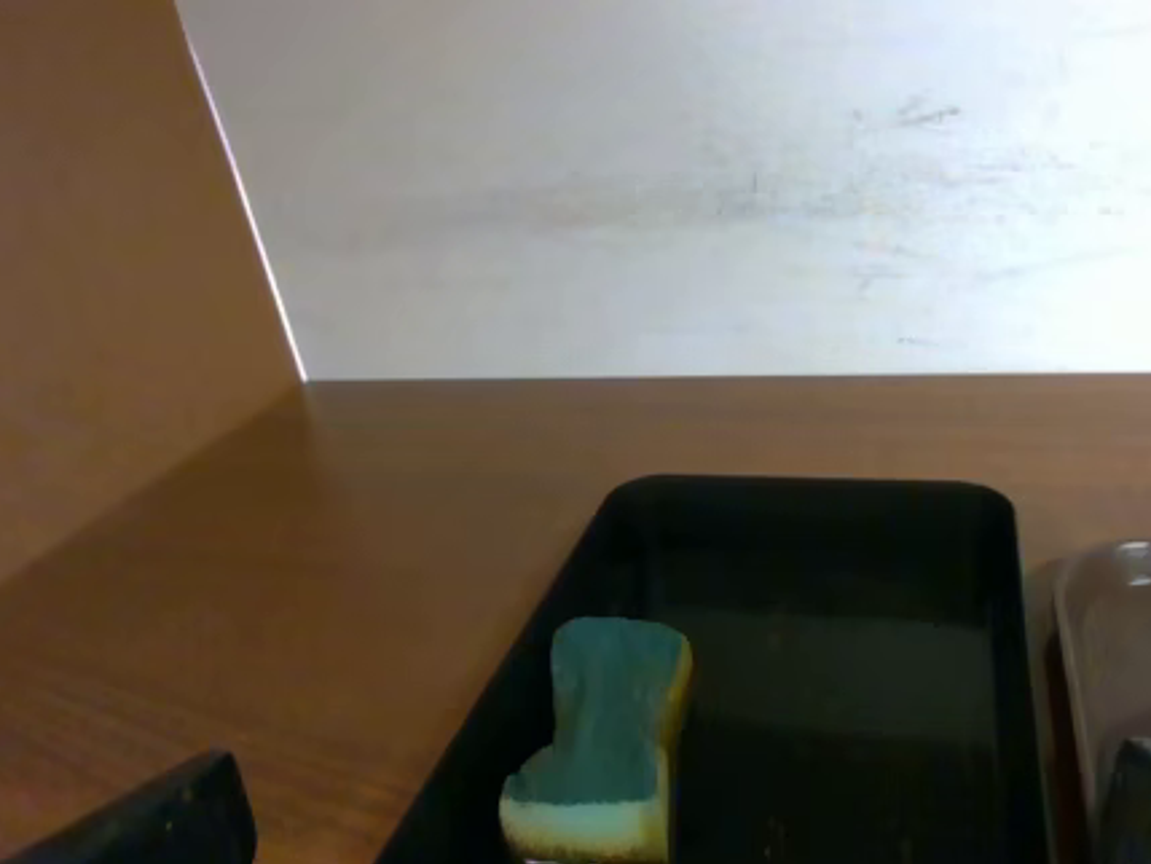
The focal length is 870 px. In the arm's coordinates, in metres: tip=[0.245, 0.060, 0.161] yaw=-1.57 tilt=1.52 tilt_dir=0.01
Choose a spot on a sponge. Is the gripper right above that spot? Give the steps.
Sponge: pixel (583, 808)
Spot straight below the gripper: below the picture
Offset right in the picture ≈ -0.047 m
Offset up in the picture ≈ 0.124 m
Picture right, in the arm's axes = (cos(yaw), sin(yaw)) = (cos(-1.57), sin(-1.57)) = (0.001, -1.000)
Picture up, in the arm's axes = (-sin(yaw), cos(yaw)) = (1.000, 0.001)
Move = offset right × picture right + offset up × picture up = -0.047 × (0.001, -1.000) + 0.124 × (1.000, 0.001) = (0.124, 0.047) m
Goal = tip + move = (0.245, 0.060) + (0.124, 0.047) = (0.369, 0.107) m
Length of the move = √(0.124² + 0.047²) = 0.133 m
Lined up (within 0.02 m)? 0.133 ≥ 0.02, so no
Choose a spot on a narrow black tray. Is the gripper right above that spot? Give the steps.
Narrow black tray: pixel (862, 849)
Spot straight below the gripper: below the picture
Offset right in the picture ≈ 0.040 m
Offset up in the picture ≈ 0.124 m
Picture right, in the arm's axes = (cos(yaw), sin(yaw)) = (cos(-1.57), sin(-1.57)) = (0.001, -1.000)
Picture up, in the arm's axes = (-sin(yaw), cos(yaw)) = (1.000, 0.001)
Move = offset right × picture right + offset up × picture up = 0.040 × (0.001, -1.000) + 0.124 × (1.000, 0.001) = (0.124, -0.040) m
Goal = tip + move = (0.245, 0.060) + (0.124, -0.040) = (0.369, 0.020) m
Length of the move = √(0.124² + (-0.040)²) = 0.130 m
Lined up (within 0.02 m)? 0.130 ≥ 0.02, so no
